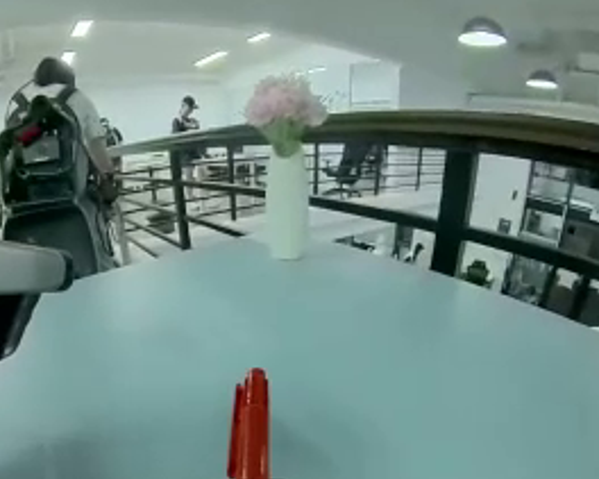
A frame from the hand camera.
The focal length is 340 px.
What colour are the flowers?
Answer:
Pale pink
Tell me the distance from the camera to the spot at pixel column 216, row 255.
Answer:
646mm
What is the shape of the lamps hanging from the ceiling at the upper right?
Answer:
They are dome-shaped.
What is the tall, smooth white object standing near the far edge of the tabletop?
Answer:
It is a vase.
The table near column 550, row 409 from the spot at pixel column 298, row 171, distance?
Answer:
482mm
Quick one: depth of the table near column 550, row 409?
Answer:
257mm
